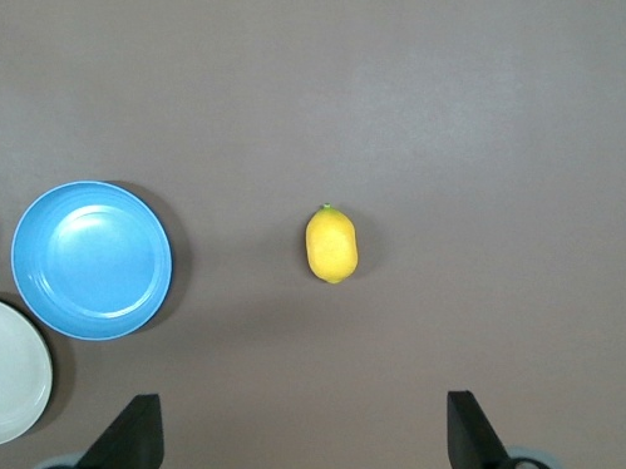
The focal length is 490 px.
From the tips of the fingers, how far is it to the lemon, in cm? -> 39.2 cm.
